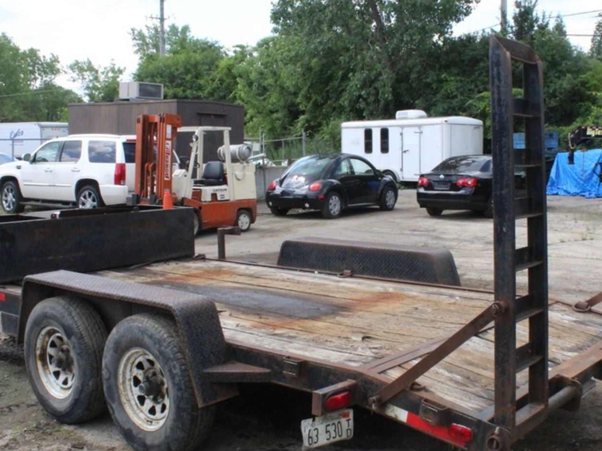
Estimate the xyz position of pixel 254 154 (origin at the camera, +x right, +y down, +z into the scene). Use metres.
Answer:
(-1.25, -1.91, 20.72)

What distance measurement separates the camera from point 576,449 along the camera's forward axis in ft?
13.5

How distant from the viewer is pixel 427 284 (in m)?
5.46

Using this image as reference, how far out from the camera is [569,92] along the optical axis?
3105cm

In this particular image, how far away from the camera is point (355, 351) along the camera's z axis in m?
3.90

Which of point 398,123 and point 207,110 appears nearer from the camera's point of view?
point 207,110

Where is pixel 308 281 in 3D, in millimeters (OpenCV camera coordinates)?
(60, 426, 5853)

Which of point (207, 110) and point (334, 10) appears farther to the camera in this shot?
point (334, 10)

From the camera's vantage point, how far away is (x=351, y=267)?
20.2 ft

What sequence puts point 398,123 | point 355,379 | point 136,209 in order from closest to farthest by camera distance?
1. point 355,379
2. point 136,209
3. point 398,123

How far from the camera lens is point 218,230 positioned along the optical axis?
6971 mm

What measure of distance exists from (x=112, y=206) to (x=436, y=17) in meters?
25.3

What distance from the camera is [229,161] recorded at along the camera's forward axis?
47.3ft

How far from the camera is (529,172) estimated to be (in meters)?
3.28

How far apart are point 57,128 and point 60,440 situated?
32.7 meters

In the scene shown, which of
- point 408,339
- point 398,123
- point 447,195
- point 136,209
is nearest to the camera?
point 408,339

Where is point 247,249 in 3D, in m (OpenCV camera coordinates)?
(-0.85, 0.39, 12.45)

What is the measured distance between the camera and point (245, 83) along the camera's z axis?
130 ft

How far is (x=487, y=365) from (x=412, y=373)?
2.31 ft

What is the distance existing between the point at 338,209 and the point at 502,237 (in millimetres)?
14724

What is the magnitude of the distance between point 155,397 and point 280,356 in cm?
86

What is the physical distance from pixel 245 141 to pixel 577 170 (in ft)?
40.3
